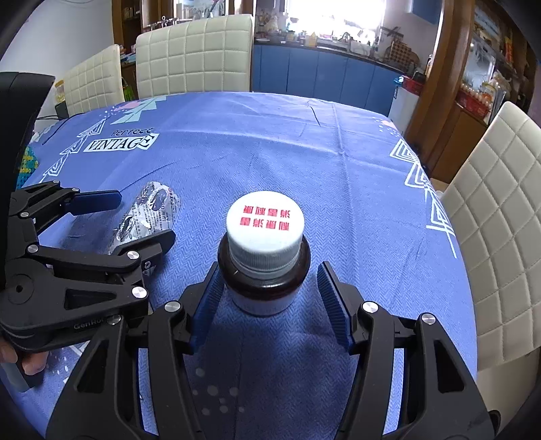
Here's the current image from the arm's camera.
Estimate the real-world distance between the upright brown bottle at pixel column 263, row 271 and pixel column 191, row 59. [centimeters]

Pixel column 191, row 59 lies at a distance from the upright brown bottle at pixel column 263, row 271 of about 66.1 centimeters.

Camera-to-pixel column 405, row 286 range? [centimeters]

Along the camera's viewing axis, pixel column 405, row 286 is 13.1 centimeters out.

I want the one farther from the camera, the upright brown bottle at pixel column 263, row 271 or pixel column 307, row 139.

When the upright brown bottle at pixel column 263, row 271 and pixel column 307, row 139 are compared by camera distance, the farther is pixel column 307, row 139.

